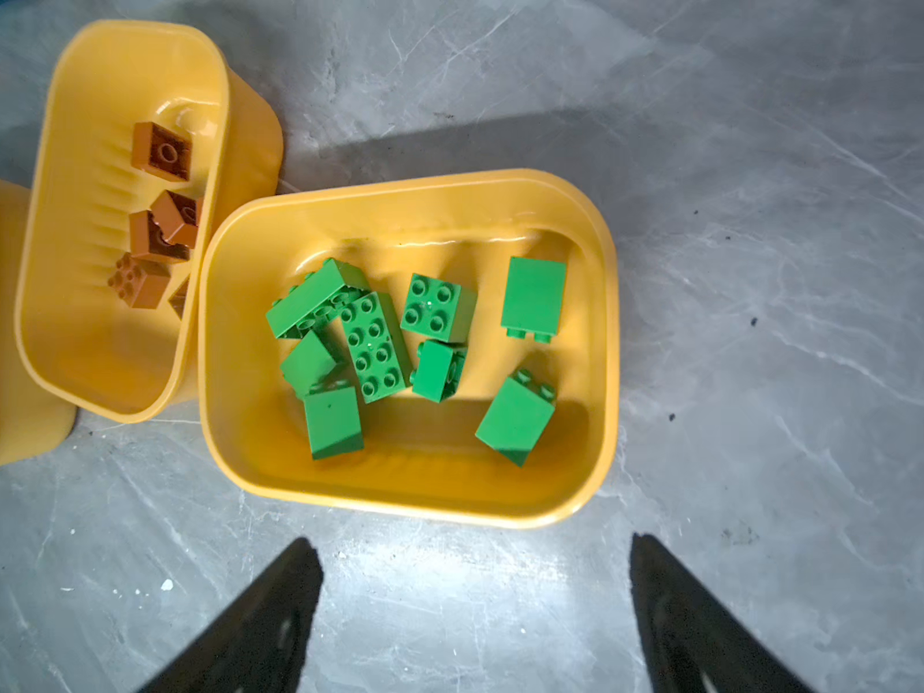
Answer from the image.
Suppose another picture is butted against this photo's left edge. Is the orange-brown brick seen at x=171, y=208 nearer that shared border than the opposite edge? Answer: yes
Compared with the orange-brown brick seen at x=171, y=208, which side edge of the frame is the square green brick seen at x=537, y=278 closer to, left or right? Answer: right
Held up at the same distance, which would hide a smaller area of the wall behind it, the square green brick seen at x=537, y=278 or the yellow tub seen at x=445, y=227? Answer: the square green brick
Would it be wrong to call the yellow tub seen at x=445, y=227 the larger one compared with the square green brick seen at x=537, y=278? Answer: no
